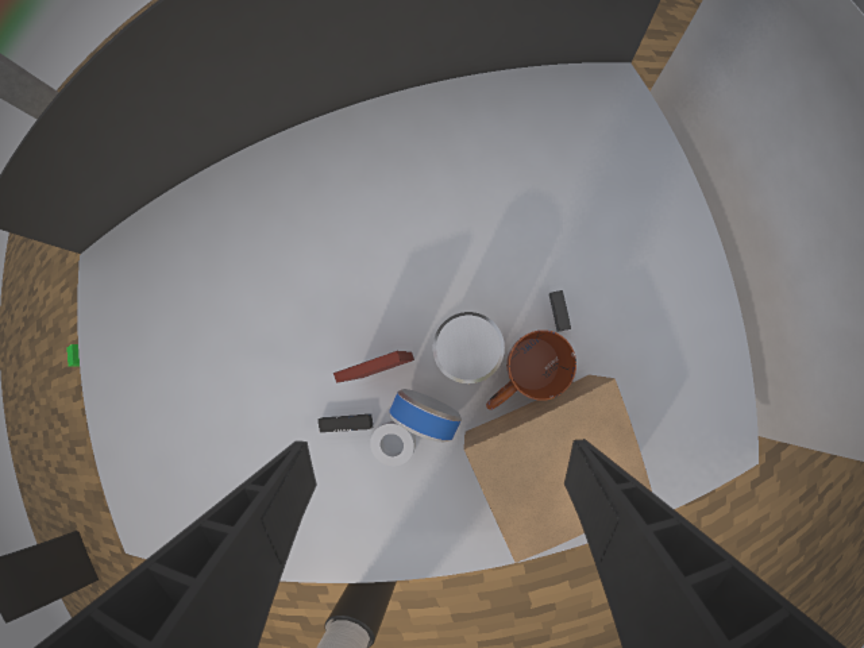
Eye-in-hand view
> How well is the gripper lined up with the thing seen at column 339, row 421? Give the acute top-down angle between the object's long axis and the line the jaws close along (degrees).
7°.
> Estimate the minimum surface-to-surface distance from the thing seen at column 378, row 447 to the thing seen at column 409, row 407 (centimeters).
1.5cm.
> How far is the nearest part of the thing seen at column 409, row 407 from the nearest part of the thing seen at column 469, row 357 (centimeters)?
4.1cm.
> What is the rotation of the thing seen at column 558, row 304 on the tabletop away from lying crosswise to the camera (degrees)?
79°.
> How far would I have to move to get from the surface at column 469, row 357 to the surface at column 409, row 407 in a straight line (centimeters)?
9.1cm.
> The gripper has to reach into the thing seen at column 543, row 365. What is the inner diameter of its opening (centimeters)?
7.8cm.
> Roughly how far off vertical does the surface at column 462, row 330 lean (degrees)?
90°.
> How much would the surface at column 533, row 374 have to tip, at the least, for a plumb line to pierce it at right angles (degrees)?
0°.
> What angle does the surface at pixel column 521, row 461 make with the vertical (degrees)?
90°.
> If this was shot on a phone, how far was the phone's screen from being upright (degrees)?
82°.
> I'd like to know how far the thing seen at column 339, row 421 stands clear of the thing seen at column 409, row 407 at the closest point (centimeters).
4.1cm.
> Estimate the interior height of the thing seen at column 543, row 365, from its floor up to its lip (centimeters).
6.0cm.
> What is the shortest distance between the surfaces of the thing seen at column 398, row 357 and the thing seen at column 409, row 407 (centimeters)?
3.0cm.
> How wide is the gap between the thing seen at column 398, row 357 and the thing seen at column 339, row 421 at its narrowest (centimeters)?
5.0cm.
